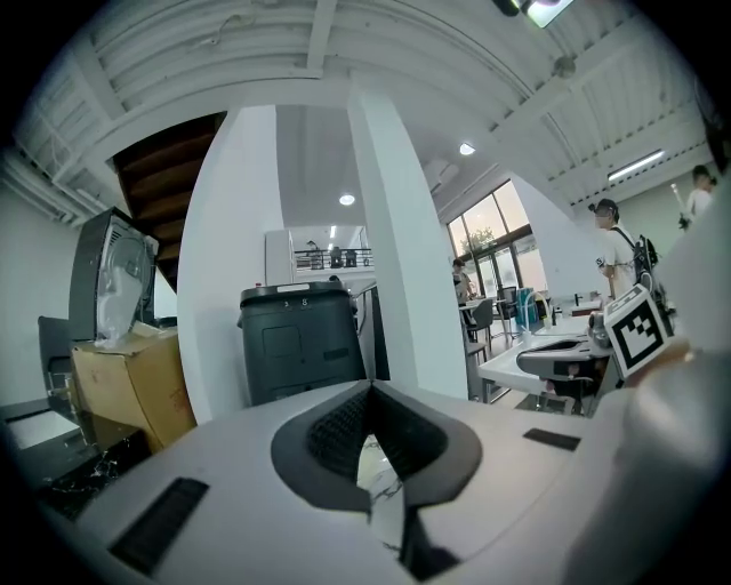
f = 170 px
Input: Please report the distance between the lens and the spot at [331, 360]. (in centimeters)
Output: It's roughly 73.2 cm from the lens.
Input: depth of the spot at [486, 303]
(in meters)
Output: Depth: 2.238 m.
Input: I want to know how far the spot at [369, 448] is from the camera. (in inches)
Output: It's roughly 15.3 in from the lens.
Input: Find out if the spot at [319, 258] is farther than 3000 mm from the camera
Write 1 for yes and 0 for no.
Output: 1
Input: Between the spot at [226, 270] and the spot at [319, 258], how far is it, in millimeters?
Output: They're about 4812 mm apart.
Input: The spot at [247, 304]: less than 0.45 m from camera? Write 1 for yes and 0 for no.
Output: 0
